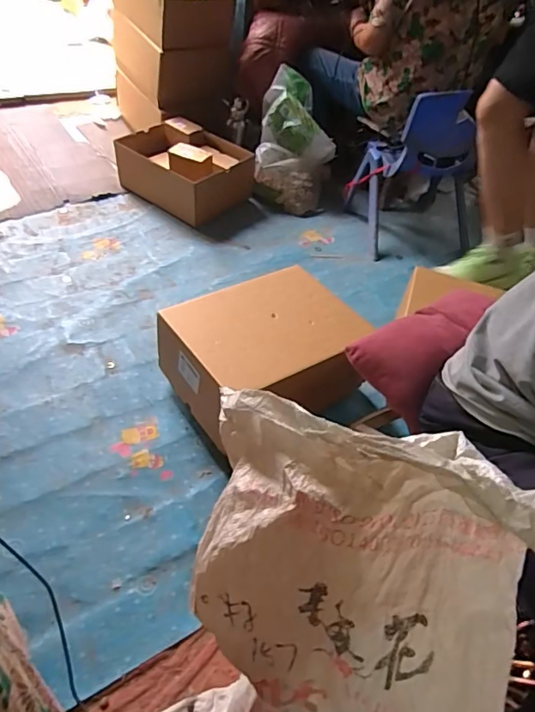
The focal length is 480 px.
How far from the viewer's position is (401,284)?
1.512m

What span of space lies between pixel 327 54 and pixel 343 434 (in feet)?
5.620

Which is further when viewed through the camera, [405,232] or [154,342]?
[405,232]

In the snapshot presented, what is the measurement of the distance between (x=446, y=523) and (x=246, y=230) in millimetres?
1424

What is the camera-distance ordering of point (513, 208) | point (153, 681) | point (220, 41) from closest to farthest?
point (153, 681), point (513, 208), point (220, 41)

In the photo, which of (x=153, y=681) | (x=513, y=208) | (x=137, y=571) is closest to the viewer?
(x=153, y=681)

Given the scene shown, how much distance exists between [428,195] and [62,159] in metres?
1.374

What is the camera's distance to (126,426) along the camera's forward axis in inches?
41.50

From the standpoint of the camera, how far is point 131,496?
94.4 cm

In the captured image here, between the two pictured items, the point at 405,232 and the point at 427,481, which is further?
the point at 405,232

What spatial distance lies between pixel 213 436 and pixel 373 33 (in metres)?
1.318

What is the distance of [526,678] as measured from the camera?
711mm

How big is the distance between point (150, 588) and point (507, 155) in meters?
1.253

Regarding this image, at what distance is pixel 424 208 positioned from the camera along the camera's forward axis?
75.91 inches

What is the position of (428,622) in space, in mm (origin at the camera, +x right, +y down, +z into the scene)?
(112, 187, 341)

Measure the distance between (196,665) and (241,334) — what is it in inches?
23.33

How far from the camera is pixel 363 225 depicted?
171.5 centimetres

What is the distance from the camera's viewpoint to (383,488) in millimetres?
303

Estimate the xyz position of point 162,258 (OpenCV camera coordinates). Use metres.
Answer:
(-0.320, -0.293, 1.459)

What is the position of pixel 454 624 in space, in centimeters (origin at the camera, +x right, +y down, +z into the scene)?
(13.2, 19.2, 34.6)

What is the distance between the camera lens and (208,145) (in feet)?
5.410

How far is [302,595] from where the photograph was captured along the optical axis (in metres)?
0.355

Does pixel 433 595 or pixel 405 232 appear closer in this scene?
pixel 433 595
